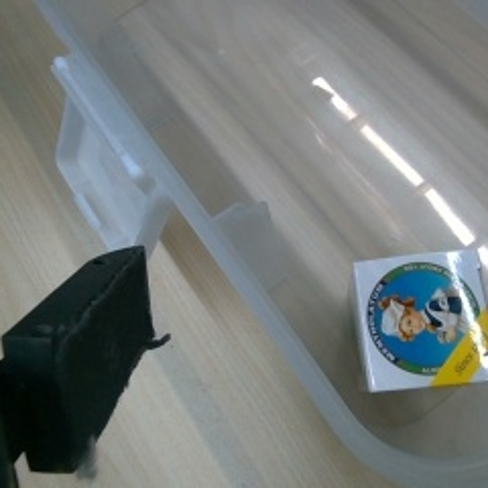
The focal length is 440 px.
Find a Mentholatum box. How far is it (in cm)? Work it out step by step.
Location: (423, 340)
Endpoints: (420, 254), (435, 385)
Span in the image = sqrt((435 - 420)**2 + (385 - 254)**2) = 132 px
True span ~ 4.4 cm
Depth = focal length * true span / span in the image = 440 * 4.4 / 132 = 14.7 cm
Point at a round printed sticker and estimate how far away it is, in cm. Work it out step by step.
Location: (423, 308)
Endpoints: (384, 357), (449, 273)
Span in the image = sqrt((449 - 384)**2 + (357 - 273)**2) = 106 px
True span ~ 3.7 cm
Depth = focal length * true span / span in the image = 440 * 3.7 / 106 = 15.4 cm
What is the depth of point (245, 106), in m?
0.263
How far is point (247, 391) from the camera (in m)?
0.211
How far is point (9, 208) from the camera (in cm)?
25.3
